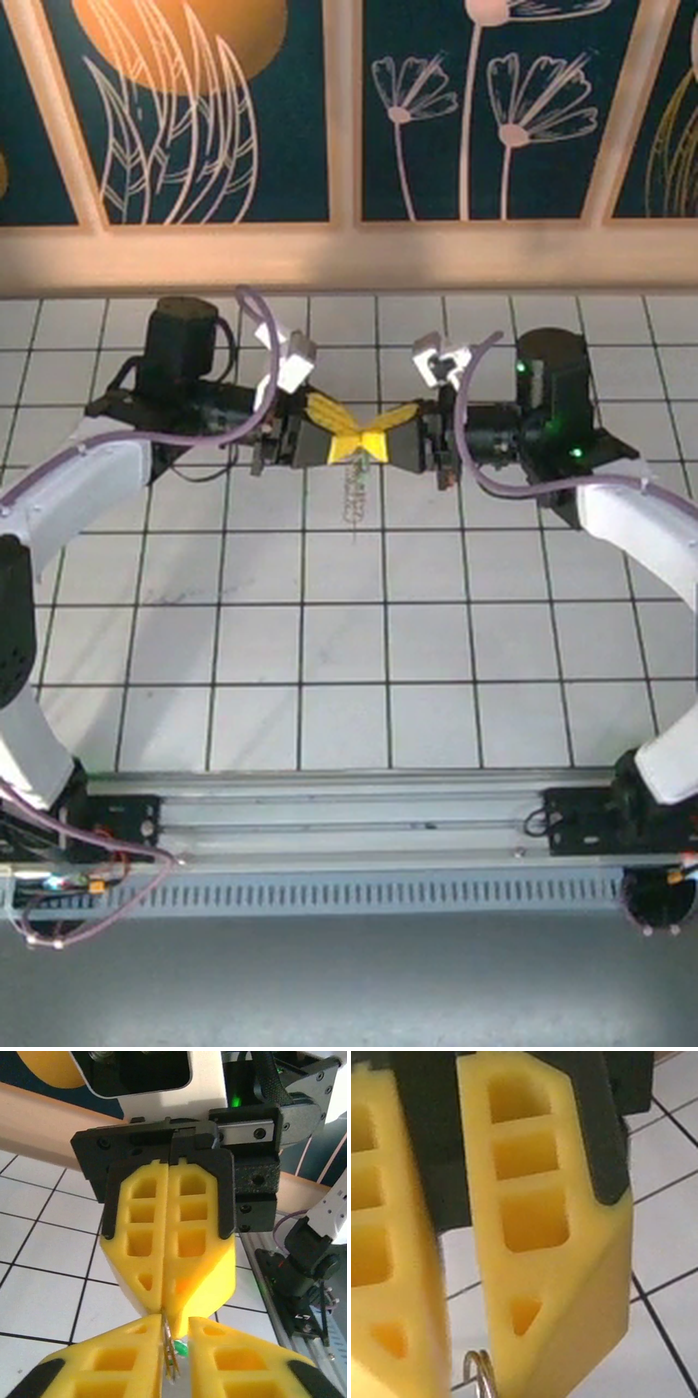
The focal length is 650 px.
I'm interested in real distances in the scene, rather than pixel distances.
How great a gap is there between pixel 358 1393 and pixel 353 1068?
2.23 inches

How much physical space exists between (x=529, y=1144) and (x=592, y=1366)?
0.127ft

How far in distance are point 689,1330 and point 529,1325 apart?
1.099ft

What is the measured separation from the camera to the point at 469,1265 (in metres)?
0.570

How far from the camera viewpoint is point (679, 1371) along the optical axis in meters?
0.393

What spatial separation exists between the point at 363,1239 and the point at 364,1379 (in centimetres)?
2.2

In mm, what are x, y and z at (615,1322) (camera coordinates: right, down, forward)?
(15, 17, 111)

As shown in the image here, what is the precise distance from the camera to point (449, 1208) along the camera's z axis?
0.160m

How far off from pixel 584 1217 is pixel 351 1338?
0.039 m

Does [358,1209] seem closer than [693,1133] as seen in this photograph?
Yes

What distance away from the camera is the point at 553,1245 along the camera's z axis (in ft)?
0.359

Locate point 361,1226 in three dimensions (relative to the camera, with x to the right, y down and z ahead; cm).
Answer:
(-2.6, 0.0, 10.0)

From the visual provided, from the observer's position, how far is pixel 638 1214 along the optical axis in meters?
0.518

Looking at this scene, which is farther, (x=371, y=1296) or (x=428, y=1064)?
(x=428, y=1064)

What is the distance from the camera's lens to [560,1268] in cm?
9.7

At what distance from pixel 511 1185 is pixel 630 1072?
0.062m

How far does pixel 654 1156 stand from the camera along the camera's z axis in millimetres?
566

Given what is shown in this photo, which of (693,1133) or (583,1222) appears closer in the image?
(583,1222)

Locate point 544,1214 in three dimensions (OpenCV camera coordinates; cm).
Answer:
(0.3, -0.2, 10.5)

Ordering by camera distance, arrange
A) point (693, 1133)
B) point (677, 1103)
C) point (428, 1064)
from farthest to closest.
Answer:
point (677, 1103) → point (693, 1133) → point (428, 1064)

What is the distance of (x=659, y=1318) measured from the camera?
43.0cm

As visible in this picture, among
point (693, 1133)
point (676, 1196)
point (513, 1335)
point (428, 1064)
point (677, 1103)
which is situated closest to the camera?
point (513, 1335)

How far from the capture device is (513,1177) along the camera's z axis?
0.111 metres
